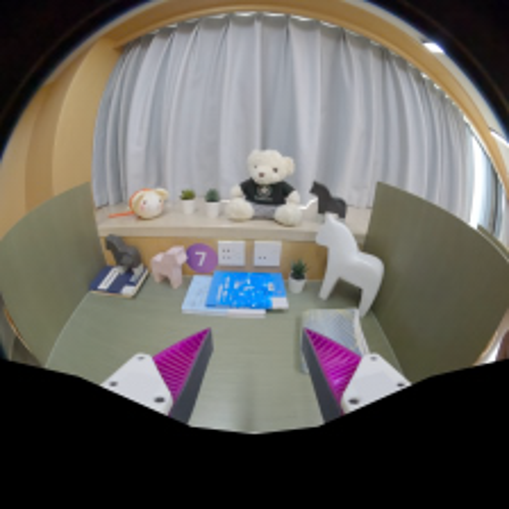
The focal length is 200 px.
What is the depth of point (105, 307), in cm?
51.5
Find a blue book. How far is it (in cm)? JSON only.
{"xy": [251, 289], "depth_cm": 61.8}
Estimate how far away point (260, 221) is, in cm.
67.5
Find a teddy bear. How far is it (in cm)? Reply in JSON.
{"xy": [266, 194], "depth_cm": 64.5}
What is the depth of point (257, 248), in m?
0.647
